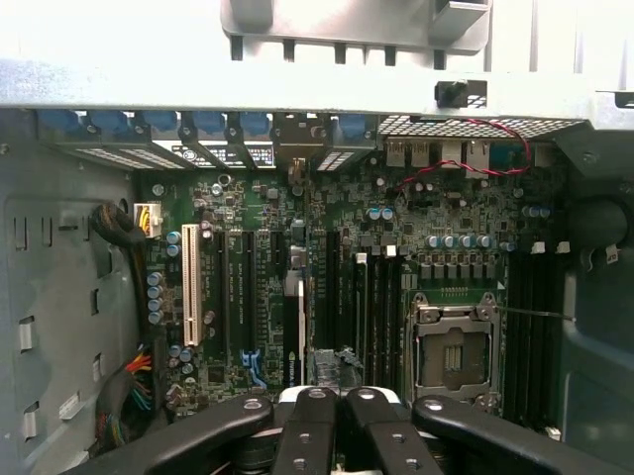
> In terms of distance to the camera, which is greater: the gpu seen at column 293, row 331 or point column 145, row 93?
gpu seen at column 293, row 331
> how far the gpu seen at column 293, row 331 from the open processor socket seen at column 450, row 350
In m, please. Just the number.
0.148
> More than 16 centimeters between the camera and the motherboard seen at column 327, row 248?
yes
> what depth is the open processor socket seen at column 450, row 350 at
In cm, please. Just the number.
30.2
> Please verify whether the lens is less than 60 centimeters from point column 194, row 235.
yes
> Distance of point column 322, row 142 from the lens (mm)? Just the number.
176
